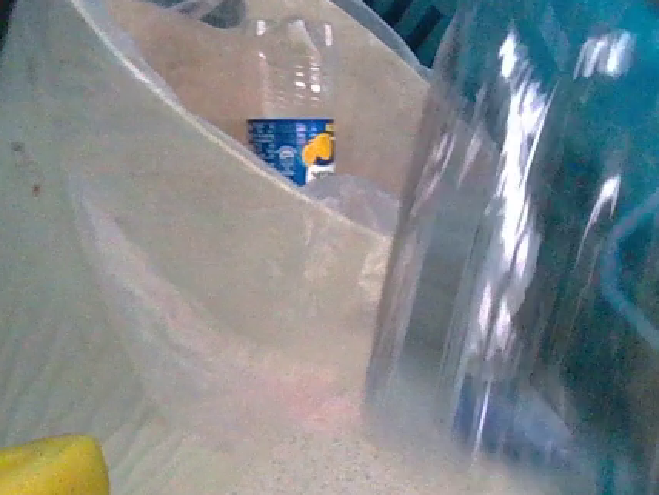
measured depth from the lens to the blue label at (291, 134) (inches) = 15
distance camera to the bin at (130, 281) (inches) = 8
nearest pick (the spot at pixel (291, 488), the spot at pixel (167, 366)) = spot at pixel (167, 366)
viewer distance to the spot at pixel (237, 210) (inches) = 8
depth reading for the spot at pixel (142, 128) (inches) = 8
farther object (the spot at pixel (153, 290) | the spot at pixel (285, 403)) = spot at pixel (285, 403)
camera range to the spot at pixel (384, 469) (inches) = 22
